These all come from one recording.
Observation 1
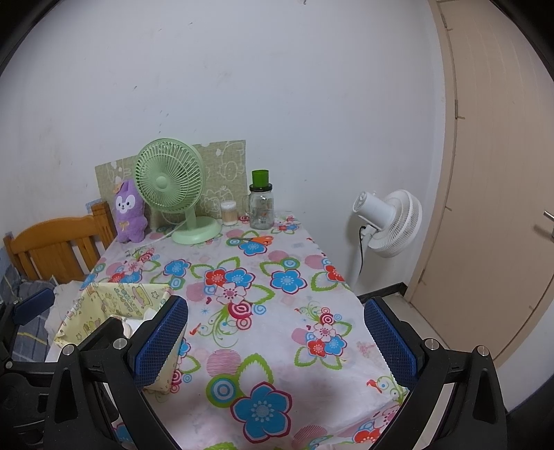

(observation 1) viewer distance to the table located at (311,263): 52.5 centimeters
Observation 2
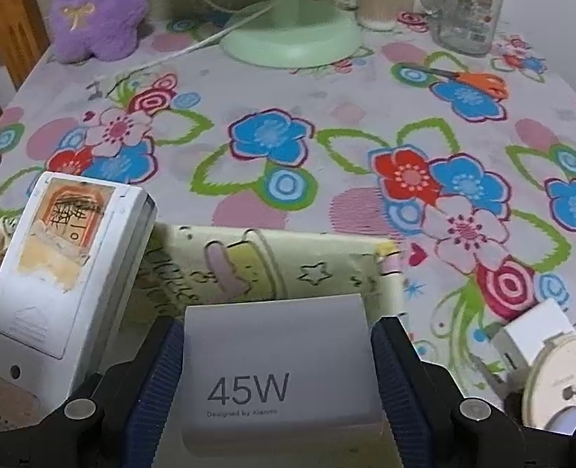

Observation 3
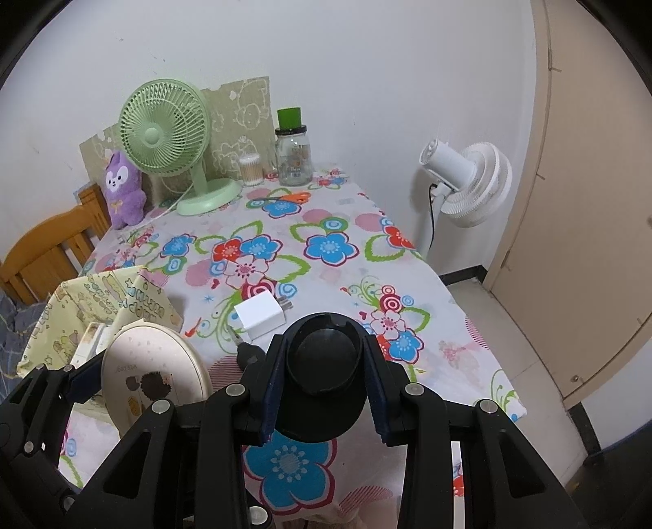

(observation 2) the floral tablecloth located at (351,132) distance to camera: 36.9 centimeters
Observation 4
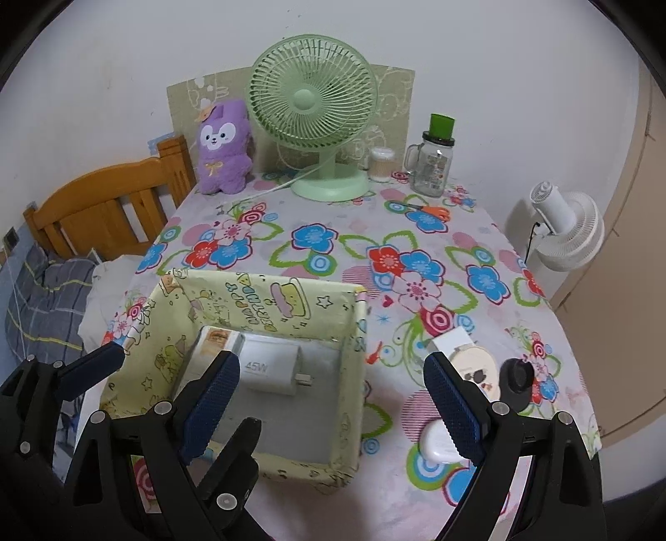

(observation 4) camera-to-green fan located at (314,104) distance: 31.5 centimeters
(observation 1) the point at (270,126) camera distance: 67.3 centimeters
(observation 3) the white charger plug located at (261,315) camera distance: 25.7 centimeters
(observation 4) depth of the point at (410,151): 56.9 centimeters
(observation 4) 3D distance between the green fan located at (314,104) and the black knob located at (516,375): 45.7 centimeters
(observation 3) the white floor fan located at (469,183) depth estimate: 58.8 centimeters
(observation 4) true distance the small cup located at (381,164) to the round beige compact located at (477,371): 47.7 centimeters
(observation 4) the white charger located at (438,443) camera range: 18.5 centimeters
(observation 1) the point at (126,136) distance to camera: 55.6 centimeters
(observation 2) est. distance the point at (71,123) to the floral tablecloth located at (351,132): 27.9 centimeters
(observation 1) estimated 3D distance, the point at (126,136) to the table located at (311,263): 74.5 centimeters
